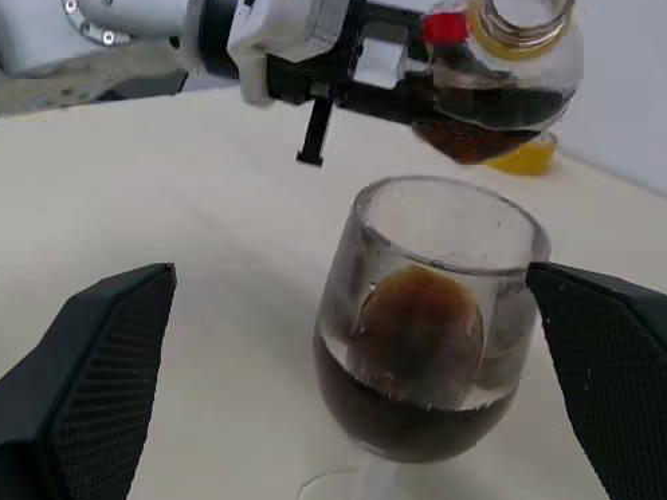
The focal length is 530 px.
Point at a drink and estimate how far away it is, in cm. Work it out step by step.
Location: (407, 405)
Opposite edges: (320, 389), (484, 434)
Size in pixels = sqrt((484 - 320)^2 + (434 - 389)^2) = 170 px
Real size ≈ 5.5 cm
Depth = focal length * real size / size in pixels = 530 * 5.5 / 170 = 17.1 cm
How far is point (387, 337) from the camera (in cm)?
15.8
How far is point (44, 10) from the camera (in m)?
0.232
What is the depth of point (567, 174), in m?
0.629
